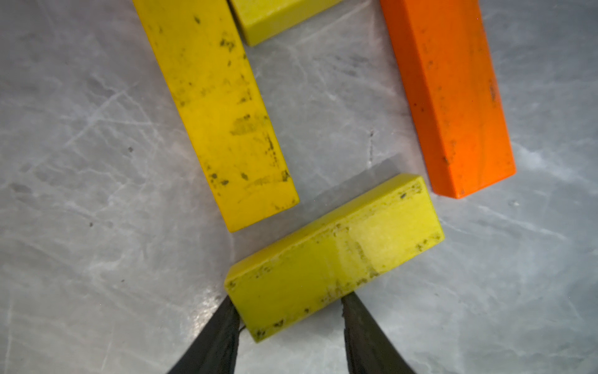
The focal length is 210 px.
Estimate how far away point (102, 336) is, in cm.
9.5
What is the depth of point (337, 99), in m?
0.093
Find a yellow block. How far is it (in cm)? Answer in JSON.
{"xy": [192, 33], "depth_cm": 7.3}
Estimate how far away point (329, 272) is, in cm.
8.5
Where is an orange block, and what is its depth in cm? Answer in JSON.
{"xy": [437, 33], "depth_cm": 8.0}
